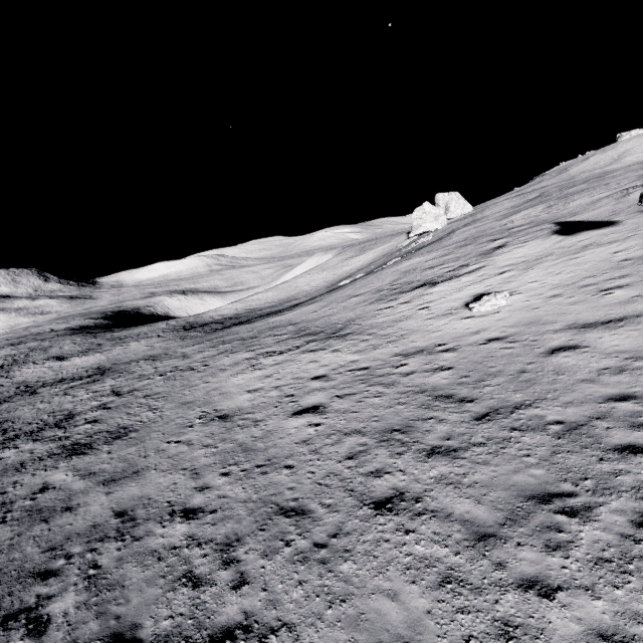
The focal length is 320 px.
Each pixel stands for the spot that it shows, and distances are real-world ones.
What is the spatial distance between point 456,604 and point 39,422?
89.4 ft

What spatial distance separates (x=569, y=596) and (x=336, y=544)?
422 centimetres

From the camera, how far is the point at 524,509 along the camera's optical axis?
6648 mm

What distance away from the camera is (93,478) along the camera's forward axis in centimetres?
1297

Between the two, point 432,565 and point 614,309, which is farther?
point 614,309

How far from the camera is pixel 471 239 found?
33.8m

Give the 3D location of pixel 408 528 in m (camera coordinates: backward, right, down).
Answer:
(-7.04, 1.90, 4.54)

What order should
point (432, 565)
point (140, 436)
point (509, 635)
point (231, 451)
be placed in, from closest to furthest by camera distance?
point (509, 635), point (432, 565), point (231, 451), point (140, 436)

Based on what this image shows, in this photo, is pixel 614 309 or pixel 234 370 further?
pixel 234 370

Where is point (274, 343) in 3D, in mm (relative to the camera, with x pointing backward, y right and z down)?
(-25859, -3758, 1737)

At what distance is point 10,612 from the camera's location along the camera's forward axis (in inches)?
306

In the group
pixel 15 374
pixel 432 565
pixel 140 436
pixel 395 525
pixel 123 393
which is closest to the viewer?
pixel 432 565

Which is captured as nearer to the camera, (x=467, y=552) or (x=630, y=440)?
(x=467, y=552)

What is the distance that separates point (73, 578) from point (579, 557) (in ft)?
37.7

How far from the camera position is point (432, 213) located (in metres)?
63.7

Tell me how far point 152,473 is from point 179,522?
378cm

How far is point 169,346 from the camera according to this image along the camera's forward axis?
41906mm

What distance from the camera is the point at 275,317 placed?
1519 inches

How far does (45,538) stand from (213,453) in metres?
5.35

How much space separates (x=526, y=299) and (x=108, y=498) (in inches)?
789

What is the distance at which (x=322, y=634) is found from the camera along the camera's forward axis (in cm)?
561

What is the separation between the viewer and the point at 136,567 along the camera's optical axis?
26.7 feet

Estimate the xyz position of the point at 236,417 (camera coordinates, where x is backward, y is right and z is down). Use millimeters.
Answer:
(-14938, -3944, 4458)
